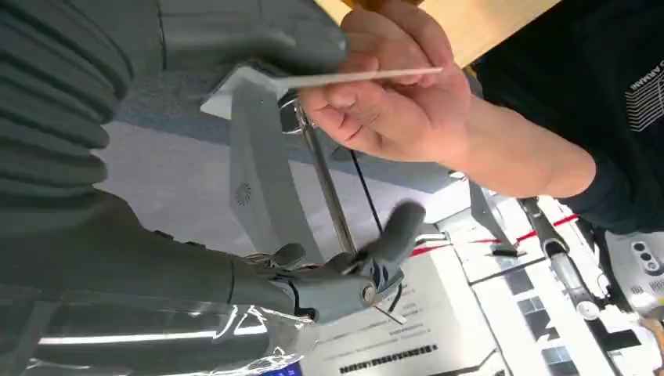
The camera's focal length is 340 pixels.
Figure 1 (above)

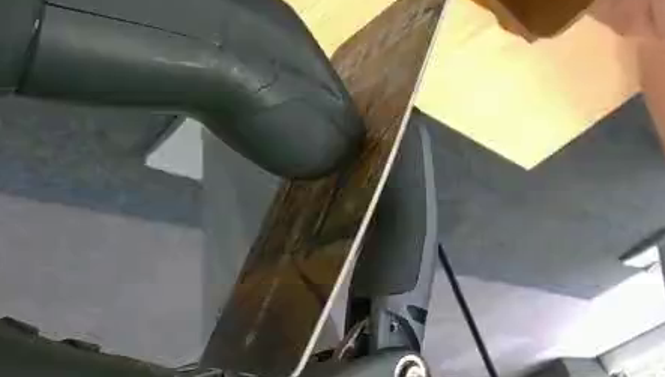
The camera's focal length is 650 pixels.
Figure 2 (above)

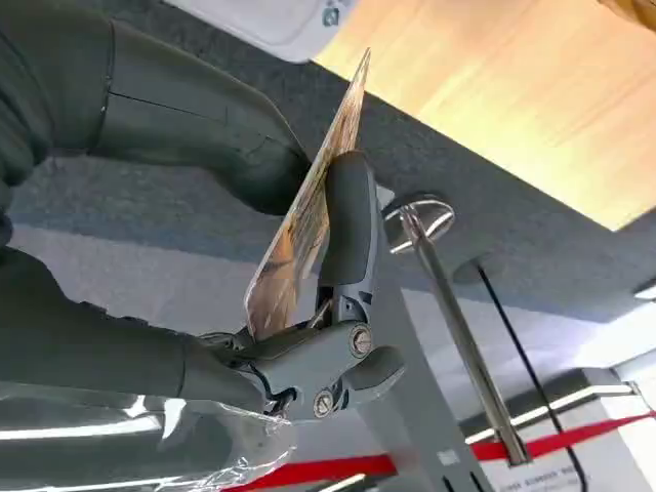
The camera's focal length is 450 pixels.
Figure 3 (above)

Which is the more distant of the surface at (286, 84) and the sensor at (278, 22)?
The surface at (286, 84), it's more distant.
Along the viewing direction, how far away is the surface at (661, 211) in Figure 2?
About 3.04 m from the camera.
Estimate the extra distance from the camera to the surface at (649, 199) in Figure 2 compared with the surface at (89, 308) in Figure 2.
Looks like 0.77 m.
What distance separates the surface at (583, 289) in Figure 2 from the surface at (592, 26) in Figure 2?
Roughly 3.50 m in a straight line.
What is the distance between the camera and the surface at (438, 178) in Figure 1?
Its depth is about 3.60 m.
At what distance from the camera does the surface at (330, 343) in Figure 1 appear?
The depth is 5.76 m.
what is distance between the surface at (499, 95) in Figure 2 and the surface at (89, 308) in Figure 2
About 1.88 m.
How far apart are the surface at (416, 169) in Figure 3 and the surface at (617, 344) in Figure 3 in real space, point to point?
3.81 m or so.
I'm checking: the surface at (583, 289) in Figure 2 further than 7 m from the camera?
No.
